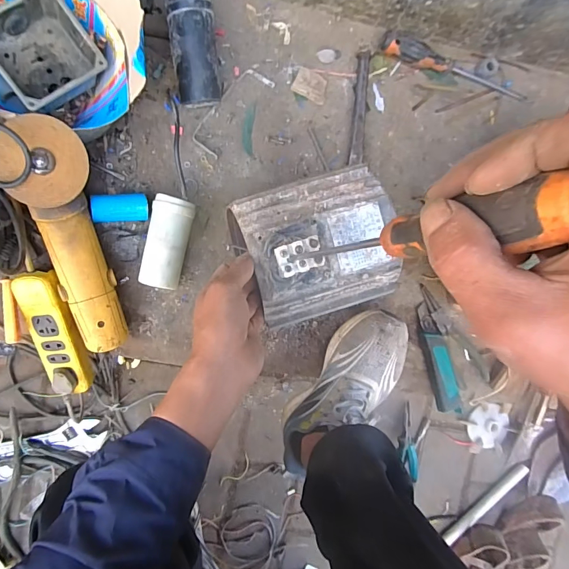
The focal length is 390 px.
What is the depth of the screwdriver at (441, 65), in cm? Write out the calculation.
Edges: (382, 39), (526, 99)
Real size across the line of sight: about 22.7 cm
Apparent size = sqrt((526 - 382)^2 + (99 - 39)^2) = 156 px
Distance = focal length * real size / apparent size = 390 * 22.7 / 156 = 56.8 cm
